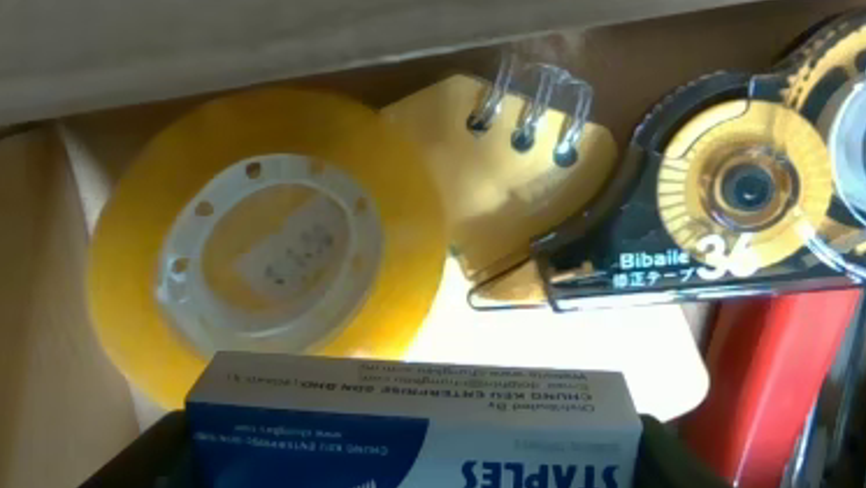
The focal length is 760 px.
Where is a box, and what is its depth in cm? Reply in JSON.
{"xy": [416, 482], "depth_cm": 8.2}
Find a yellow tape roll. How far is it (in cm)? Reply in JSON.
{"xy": [314, 256], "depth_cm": 13.4}
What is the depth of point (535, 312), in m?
0.141
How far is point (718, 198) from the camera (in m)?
0.127
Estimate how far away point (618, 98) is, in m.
0.137
